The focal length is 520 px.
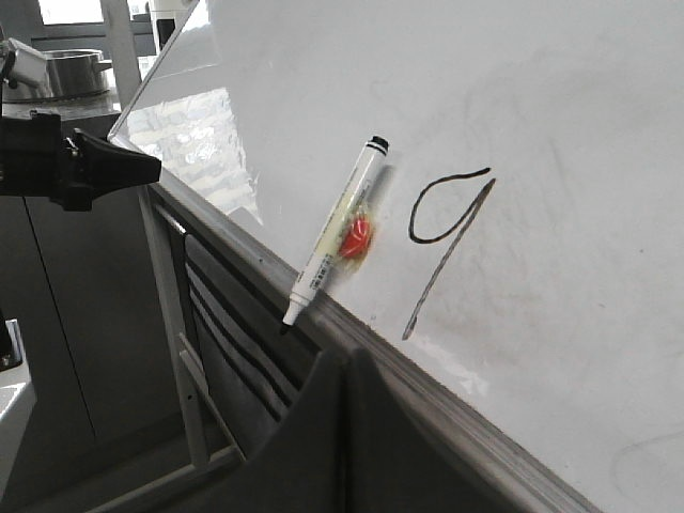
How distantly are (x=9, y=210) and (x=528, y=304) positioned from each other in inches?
41.45

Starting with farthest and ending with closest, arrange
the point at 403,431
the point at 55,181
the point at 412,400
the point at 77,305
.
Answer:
the point at 77,305 → the point at 55,181 → the point at 412,400 → the point at 403,431

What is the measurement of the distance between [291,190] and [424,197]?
138 mm

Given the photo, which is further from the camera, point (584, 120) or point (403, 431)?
point (584, 120)

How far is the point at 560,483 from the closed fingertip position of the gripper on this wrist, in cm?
13.5

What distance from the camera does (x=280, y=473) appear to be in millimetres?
69

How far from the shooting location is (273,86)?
52.3 cm

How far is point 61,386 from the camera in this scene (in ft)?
3.90

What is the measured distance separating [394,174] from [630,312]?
0.17 metres

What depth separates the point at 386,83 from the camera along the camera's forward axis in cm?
39.4

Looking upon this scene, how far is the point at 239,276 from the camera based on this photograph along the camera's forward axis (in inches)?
17.31

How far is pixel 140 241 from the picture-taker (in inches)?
44.72

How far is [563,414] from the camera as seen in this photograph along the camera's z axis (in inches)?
8.49

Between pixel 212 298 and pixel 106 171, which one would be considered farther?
pixel 212 298

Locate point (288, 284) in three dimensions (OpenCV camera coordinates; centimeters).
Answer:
(-4.0, 2.8, 36.4)

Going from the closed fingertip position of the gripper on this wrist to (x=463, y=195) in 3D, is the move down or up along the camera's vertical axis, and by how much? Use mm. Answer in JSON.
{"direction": "up", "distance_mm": 61}

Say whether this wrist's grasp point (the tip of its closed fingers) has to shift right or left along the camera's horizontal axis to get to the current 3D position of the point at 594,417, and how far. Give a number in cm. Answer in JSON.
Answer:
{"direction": "right", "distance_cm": 9.7}

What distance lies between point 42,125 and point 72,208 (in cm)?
6.7

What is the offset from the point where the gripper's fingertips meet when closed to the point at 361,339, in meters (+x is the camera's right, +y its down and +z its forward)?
(0.008, 0.022, 0.183)

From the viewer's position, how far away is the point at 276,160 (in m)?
0.46

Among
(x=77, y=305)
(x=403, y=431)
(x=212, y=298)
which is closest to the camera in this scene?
(x=403, y=431)

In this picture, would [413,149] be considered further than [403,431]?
Yes

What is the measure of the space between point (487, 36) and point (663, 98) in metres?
0.13

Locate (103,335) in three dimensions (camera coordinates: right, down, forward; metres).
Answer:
(-0.544, 0.201, 1.181)

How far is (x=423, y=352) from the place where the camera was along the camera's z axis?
0.893 feet

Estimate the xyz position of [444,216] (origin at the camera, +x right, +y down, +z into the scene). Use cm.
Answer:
(5.7, -1.7, 30.2)

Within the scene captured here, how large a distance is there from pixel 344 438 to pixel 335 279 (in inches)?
9.89
